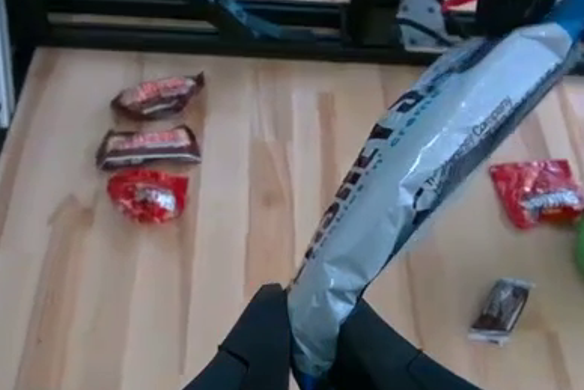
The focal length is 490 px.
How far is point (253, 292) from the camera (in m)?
0.406
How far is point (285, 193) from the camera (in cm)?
45.4
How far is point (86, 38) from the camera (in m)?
0.515
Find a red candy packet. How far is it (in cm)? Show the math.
Pixel: (536, 185)
Endpoints: (499, 197), (582, 189)
Apparent size = √((582 − 499)² + (197 − 189)²) = 83 px
Real size ≈ 8.3 cm
Distance from the camera = focal length × real size ÷ apparent size = 490 × 8.3 ÷ 83 = 49.0 cm
